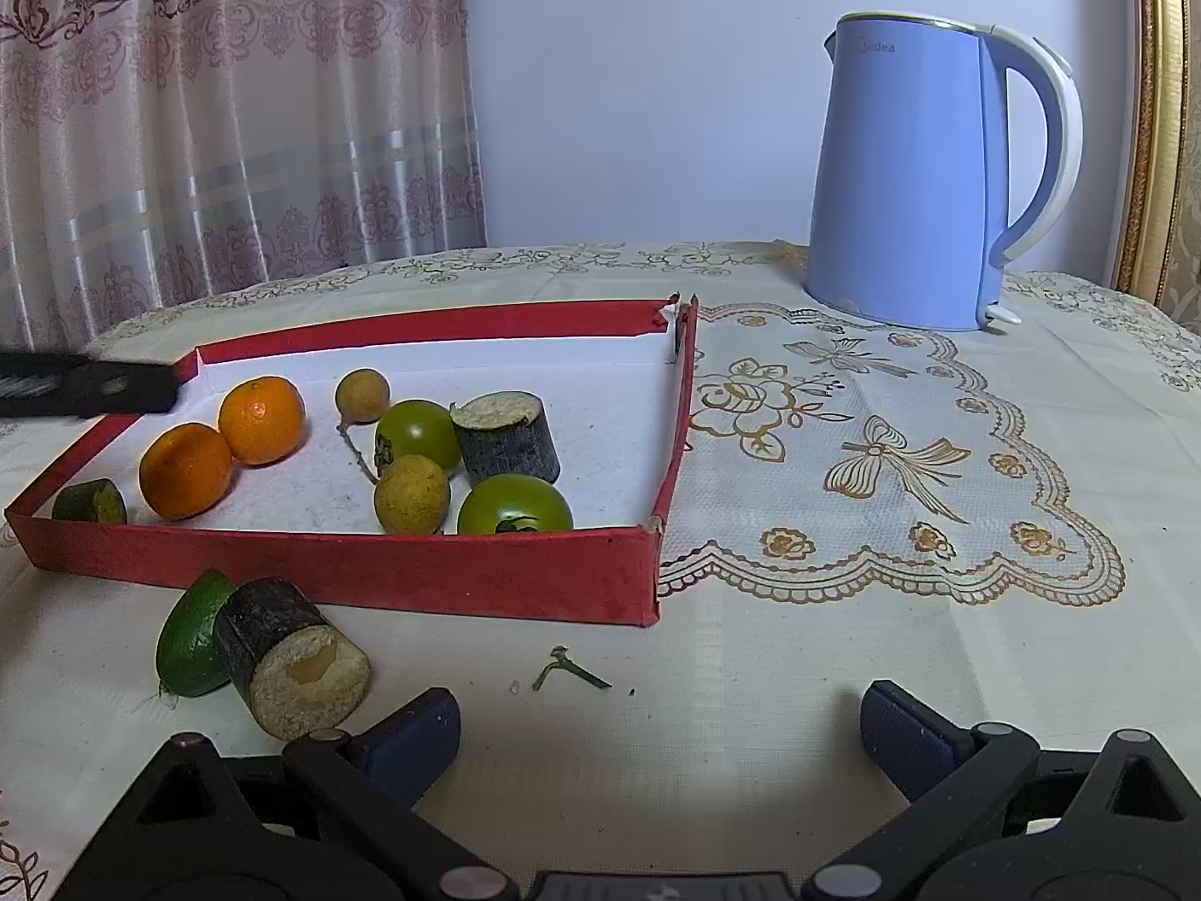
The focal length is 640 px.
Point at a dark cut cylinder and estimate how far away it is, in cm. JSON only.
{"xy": [503, 434], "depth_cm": 21.2}
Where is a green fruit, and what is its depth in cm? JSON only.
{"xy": [190, 669], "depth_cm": 14.4}
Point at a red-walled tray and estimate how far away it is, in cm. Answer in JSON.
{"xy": [583, 572], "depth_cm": 16.7}
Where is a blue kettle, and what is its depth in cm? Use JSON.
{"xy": [911, 237], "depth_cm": 37.2}
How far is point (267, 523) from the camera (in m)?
0.223
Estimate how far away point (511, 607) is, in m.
0.177
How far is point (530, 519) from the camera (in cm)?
17.7
